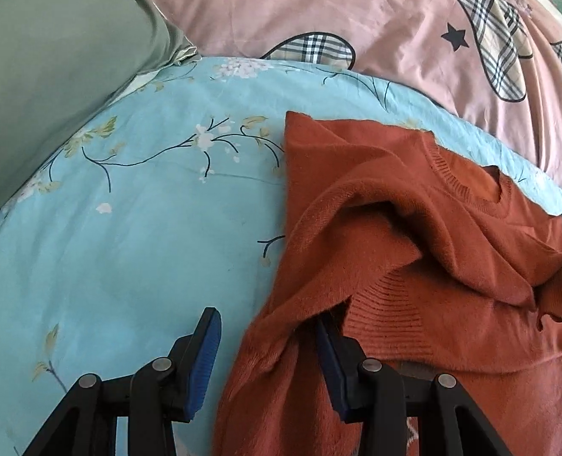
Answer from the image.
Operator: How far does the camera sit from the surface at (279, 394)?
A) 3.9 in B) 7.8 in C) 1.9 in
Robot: A) 3.9 in
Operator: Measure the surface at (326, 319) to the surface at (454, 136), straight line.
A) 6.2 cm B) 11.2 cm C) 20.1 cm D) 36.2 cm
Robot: D) 36.2 cm
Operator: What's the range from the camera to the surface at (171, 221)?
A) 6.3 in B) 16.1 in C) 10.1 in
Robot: A) 6.3 in
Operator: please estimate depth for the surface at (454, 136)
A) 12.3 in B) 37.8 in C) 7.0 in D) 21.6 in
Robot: A) 12.3 in
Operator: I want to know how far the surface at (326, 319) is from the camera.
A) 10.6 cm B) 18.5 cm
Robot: A) 10.6 cm
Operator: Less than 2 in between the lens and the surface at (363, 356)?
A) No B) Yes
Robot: A) No
